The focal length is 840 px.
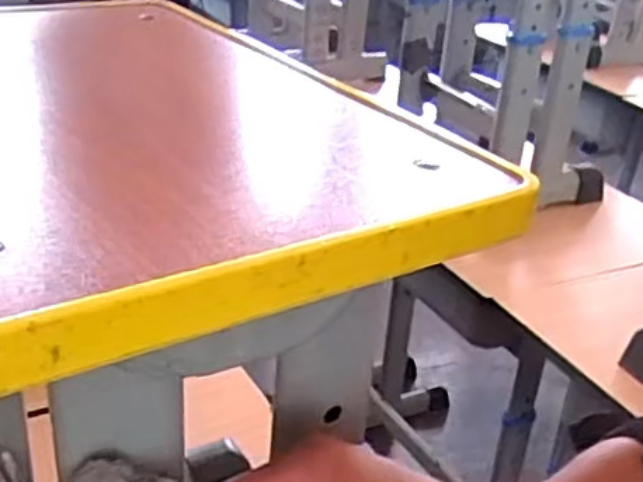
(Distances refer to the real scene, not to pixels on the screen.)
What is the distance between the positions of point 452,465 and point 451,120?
0.75 metres

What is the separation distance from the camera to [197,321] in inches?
9.90

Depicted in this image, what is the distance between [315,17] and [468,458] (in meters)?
0.95

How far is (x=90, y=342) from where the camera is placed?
23.3 centimetres

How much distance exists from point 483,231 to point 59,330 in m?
0.16

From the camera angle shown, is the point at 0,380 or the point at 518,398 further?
the point at 518,398

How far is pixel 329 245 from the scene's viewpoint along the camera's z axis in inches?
10.68

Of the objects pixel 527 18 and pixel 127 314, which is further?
pixel 527 18

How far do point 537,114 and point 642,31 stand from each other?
3.218ft

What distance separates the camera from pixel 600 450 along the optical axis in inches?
12.24

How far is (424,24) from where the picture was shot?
1.35m

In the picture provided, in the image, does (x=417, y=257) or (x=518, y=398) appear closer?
(x=417, y=257)

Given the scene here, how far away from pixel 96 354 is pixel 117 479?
0.07 metres

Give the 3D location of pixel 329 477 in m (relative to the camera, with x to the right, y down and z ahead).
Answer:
(0.003, 0.084, 0.296)

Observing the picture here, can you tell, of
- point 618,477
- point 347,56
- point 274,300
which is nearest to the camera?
point 274,300

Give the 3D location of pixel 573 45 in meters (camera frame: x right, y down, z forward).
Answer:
(0.353, -0.272, 1.193)

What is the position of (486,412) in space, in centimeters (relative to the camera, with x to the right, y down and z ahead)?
(34.7, 36.1, 175.0)

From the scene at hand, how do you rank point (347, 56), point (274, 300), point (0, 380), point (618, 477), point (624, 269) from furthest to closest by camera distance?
point (347, 56) > point (624, 269) > point (618, 477) > point (274, 300) > point (0, 380)

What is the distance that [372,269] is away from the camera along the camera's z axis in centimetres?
28.7

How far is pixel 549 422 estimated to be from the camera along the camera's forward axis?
1.22 m

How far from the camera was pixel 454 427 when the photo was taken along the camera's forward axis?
5.739 ft

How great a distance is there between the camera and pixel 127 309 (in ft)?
0.77

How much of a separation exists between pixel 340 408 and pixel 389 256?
10.1 cm
